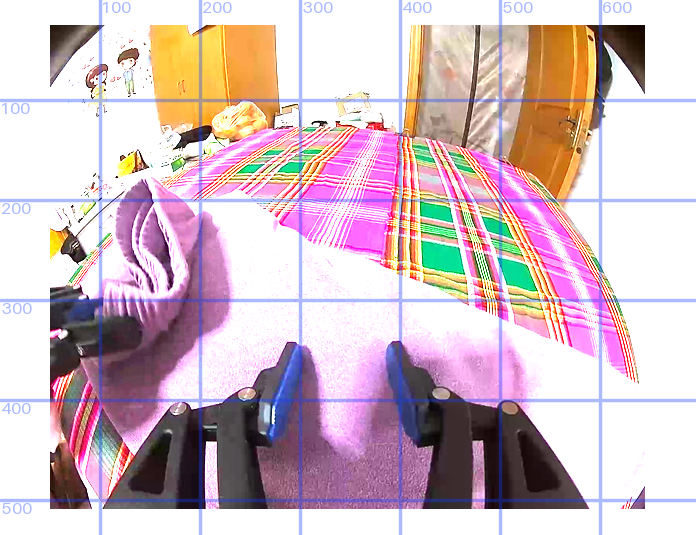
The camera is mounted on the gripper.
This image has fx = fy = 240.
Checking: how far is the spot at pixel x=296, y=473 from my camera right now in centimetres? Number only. 7.2
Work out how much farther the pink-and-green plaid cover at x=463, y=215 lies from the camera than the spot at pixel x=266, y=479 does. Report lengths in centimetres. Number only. 17.0
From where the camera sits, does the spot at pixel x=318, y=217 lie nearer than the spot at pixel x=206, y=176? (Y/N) Y
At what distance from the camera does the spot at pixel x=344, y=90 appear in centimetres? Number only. 131.7
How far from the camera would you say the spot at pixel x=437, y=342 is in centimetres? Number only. 11.6
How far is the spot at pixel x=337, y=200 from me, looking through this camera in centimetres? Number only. 25.0
